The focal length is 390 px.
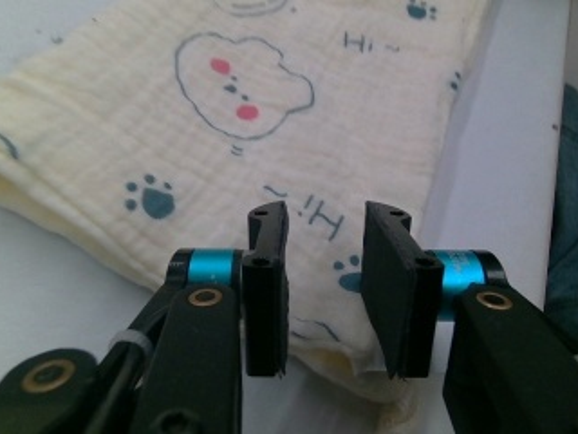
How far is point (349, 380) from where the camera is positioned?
105mm

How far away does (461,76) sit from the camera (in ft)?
0.596

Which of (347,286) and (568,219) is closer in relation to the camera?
(347,286)

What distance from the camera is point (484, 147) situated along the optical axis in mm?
160

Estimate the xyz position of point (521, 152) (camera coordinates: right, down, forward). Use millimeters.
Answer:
(96, -26, 161)

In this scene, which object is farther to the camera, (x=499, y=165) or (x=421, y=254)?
(x=499, y=165)

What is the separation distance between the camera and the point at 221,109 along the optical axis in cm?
14.6

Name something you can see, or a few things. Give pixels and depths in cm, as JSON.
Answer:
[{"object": "cloth", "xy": [203, 136], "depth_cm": 13.7}]

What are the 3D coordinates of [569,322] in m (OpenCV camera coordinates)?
(0.162, 0.061, 0.225)

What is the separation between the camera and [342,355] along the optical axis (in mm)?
100

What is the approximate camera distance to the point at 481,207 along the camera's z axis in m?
0.144

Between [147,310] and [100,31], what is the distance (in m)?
0.117

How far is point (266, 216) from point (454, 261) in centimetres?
4.2

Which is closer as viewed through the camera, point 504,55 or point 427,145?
point 427,145

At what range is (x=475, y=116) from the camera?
0.169m

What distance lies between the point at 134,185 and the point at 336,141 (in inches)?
2.98

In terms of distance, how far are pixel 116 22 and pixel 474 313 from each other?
0.154m

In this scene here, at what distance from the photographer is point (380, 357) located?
0.307ft
